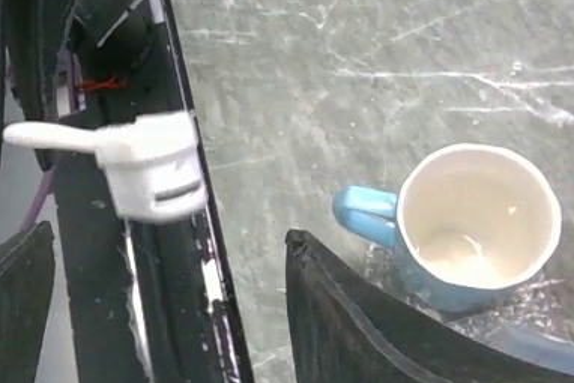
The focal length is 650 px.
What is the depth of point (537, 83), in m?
0.49
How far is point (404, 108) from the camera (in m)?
0.50
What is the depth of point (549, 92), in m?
0.48
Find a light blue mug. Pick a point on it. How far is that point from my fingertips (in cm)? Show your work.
Where the fingertips would meet: pixel (165, 239), depth ≈ 14.9 cm
Light blue mug: pixel (468, 224), depth ≈ 41.3 cm
Forward = object depth − fingertip depth = 41.3 − 14.9 = 26.4 cm
Right of the fingertips ≈ 18.2 cm
Down from the fingertips ≈ 2.4 cm
Total distance = √(forward² + right² + down²) = √(26.4² + 18.2² + 2.4²) = 32.2 cm
